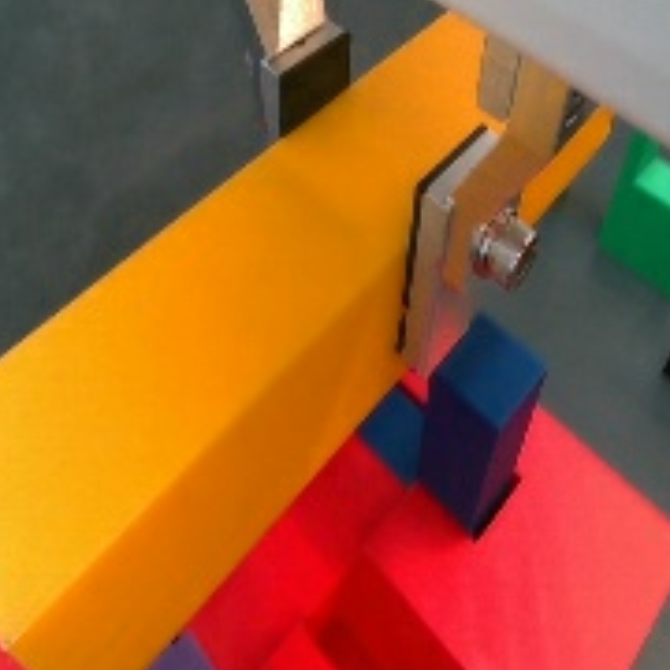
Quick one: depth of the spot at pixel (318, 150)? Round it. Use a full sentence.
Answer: Looking through the camera, the spot at pixel (318, 150) is about 0.13 meters away.
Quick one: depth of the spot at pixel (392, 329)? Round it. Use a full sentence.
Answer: Looking through the camera, the spot at pixel (392, 329) is about 0.13 meters away.
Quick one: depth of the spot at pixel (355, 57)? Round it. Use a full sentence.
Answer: Looking through the camera, the spot at pixel (355, 57) is about 0.49 meters away.
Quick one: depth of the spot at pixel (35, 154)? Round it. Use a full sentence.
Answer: Looking through the camera, the spot at pixel (35, 154) is about 0.36 meters away.
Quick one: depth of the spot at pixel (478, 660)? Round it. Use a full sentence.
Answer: Looking through the camera, the spot at pixel (478, 660) is about 0.21 meters away.
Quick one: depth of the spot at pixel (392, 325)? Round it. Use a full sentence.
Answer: Looking through the camera, the spot at pixel (392, 325) is about 0.13 meters away.
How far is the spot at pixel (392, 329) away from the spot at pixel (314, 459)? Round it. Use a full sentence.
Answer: Taking depth into account, the spot at pixel (392, 329) and the spot at pixel (314, 459) are 0.03 meters apart.
